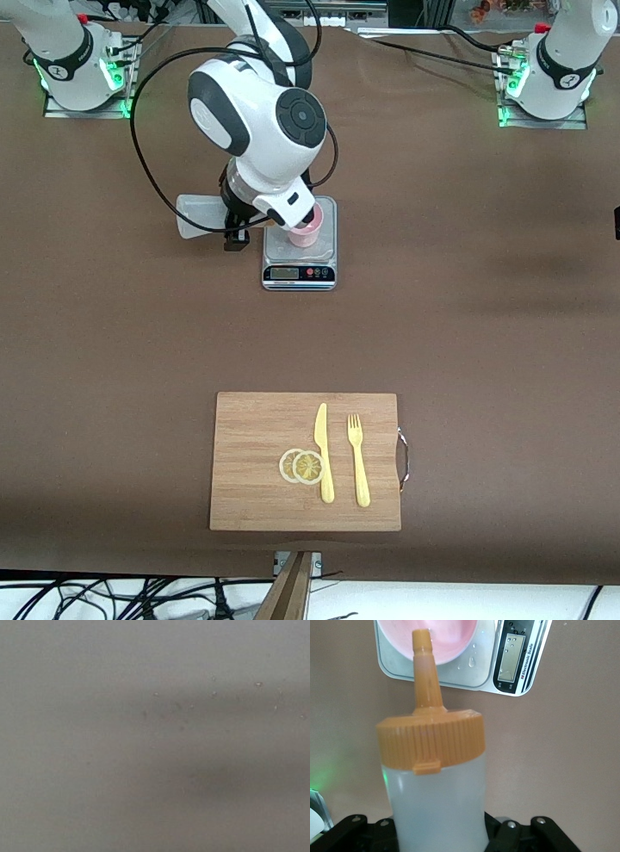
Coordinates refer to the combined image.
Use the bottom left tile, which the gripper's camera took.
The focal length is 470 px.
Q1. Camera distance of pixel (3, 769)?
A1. Approximately 22.5 inches.

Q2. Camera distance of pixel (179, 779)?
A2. Approximately 21.1 inches.

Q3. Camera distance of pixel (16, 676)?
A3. Approximately 20.9 inches.

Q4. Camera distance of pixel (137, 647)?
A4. Approximately 19.5 inches.

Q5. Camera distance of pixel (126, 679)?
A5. Approximately 20.0 inches.

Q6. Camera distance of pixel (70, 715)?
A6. Approximately 21.1 inches.

